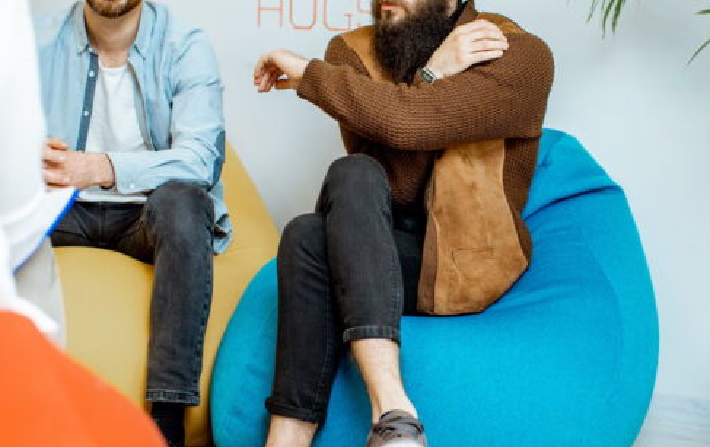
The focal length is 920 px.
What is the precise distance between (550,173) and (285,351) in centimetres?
91

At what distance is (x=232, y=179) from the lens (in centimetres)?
263

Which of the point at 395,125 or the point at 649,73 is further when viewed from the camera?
the point at 649,73

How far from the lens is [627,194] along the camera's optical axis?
2.58 metres

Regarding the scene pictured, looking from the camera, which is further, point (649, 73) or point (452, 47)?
point (649, 73)

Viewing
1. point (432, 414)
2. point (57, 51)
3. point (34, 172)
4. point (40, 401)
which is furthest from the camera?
point (57, 51)

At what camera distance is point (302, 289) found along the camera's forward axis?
1.79 meters

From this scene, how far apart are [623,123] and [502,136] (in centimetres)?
71

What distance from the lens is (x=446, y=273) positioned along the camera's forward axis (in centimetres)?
194

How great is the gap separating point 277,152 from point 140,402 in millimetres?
1225

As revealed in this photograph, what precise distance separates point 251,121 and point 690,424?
5.29ft

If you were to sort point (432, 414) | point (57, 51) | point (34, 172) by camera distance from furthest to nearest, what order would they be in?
point (57, 51)
point (432, 414)
point (34, 172)

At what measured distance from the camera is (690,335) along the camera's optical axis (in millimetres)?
2551

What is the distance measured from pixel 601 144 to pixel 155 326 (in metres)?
1.37

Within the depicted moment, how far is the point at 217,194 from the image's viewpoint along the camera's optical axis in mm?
2349

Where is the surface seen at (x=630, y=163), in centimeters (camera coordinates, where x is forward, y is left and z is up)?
(256, -78, 17)

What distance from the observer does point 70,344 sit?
6.24 ft

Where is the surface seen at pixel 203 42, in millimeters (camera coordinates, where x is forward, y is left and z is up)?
(2324, 385, 460)

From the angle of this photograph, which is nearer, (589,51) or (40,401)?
(40,401)

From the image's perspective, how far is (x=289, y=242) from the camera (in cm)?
181

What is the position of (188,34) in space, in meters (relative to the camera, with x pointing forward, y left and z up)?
(2.31, 0.42, 0.48)

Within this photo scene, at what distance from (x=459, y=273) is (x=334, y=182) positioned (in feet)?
1.12

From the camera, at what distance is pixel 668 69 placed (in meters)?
2.48
